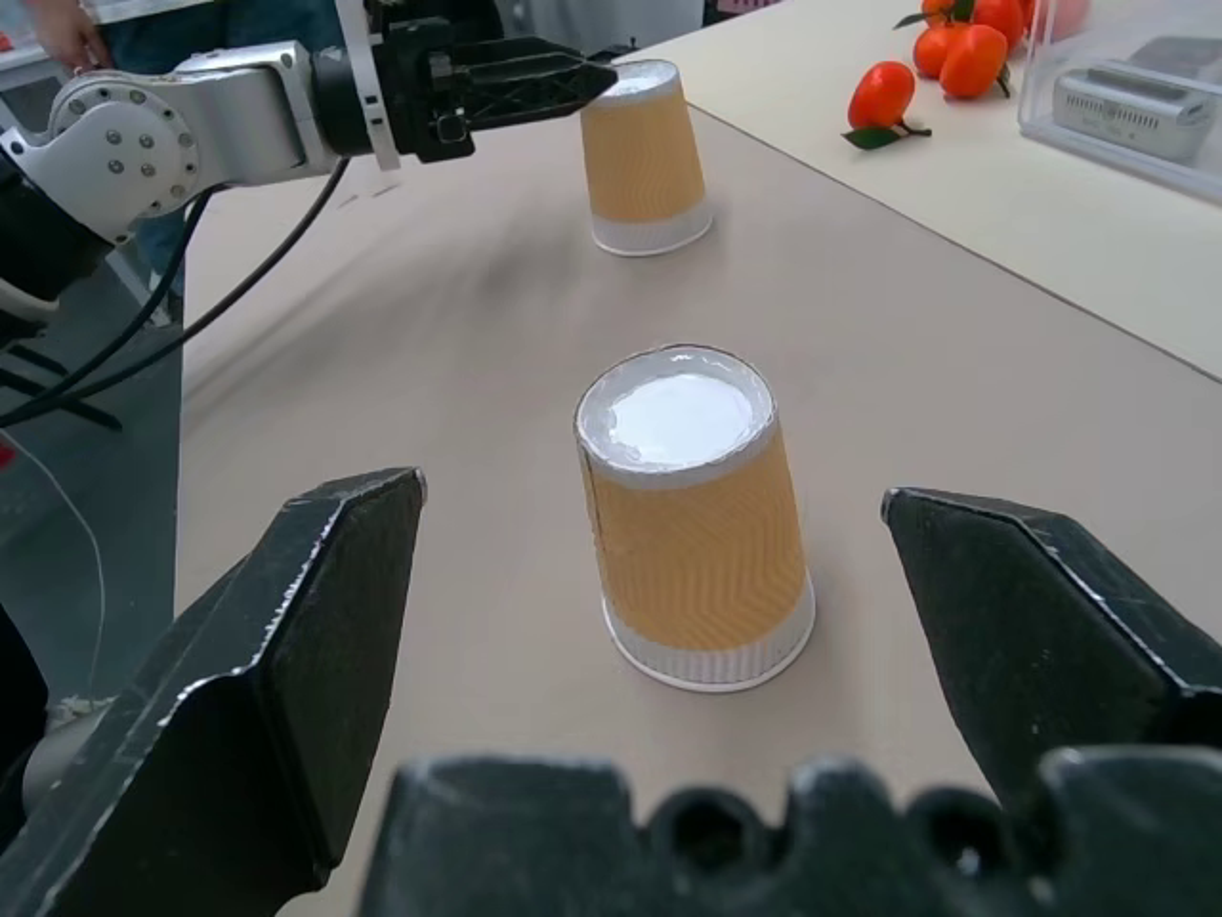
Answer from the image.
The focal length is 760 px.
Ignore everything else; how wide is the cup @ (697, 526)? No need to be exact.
57 mm.
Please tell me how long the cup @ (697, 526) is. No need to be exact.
104 mm.
